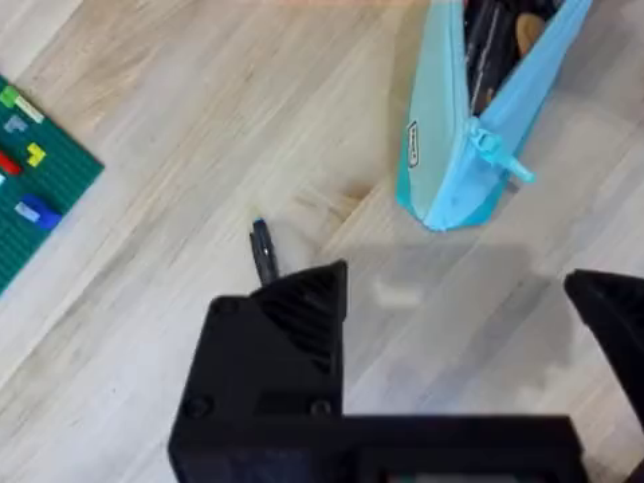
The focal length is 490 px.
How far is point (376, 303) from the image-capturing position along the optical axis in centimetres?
39.3

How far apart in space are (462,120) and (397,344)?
0.595 feet

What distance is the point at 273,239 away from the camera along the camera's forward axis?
0.413m

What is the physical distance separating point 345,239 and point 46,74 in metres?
0.318

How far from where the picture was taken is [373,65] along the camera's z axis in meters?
0.414

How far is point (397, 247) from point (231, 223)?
14.2 centimetres

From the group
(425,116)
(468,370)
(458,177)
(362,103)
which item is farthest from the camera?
(362,103)

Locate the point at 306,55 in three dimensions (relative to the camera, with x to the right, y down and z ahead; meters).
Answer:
(-0.013, -0.160, 0.425)

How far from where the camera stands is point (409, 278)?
0.391 metres

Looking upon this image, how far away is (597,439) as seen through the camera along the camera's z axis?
1.165 ft

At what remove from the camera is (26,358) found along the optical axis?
438mm

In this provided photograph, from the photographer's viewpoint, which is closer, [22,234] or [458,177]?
[458,177]

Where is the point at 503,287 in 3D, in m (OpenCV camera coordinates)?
(0.143, 0.036, 0.378)

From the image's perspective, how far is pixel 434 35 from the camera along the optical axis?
1.082 ft

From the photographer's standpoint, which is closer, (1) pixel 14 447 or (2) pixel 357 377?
(2) pixel 357 377

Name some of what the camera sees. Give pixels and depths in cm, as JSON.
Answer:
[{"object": "pen", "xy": [263, 251], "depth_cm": 40.3}, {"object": "baseplate", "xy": [3, 218], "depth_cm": 45.3}]

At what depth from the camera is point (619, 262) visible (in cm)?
36.6

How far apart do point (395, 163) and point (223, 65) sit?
0.576ft
